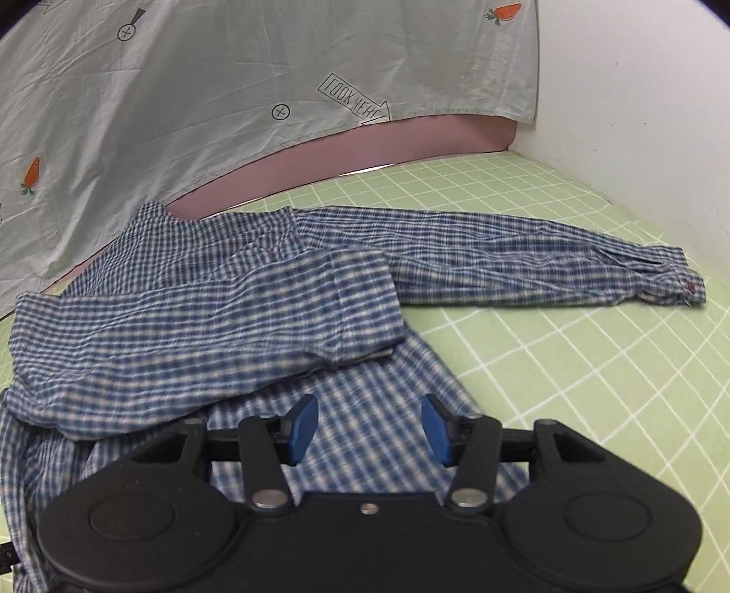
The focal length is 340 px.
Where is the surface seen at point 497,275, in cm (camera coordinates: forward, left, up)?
(26.4, -10.0, 3.5)

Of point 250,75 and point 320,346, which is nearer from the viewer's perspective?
point 320,346

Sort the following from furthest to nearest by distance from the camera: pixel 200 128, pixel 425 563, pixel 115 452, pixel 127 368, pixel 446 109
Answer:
pixel 446 109 → pixel 200 128 → pixel 127 368 → pixel 115 452 → pixel 425 563

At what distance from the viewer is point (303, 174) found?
501mm

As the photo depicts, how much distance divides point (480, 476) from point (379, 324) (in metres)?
0.17

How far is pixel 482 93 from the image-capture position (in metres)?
0.49

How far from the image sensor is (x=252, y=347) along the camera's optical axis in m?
0.22

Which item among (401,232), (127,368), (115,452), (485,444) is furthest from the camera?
(401,232)

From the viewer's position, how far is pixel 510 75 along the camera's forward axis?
440 mm

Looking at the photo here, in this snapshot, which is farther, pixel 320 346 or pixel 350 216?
pixel 350 216

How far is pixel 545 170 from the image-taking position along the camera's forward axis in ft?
1.60

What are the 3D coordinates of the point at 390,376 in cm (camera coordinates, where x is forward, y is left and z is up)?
(22.7, -1.1, -3.9)

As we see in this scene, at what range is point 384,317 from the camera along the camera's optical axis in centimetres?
23.4

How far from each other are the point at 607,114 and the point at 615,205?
13.7cm

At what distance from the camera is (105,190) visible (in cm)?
38.5

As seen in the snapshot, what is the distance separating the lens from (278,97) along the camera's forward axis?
1.390ft

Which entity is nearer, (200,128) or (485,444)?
(485,444)

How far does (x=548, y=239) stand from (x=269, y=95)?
43.2 centimetres

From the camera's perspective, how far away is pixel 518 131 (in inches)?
20.88

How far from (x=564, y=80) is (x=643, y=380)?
1.512ft

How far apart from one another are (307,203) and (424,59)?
0.32m

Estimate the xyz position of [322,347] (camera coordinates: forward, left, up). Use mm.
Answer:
(228, 35, -19)

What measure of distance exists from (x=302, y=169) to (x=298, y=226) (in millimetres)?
201
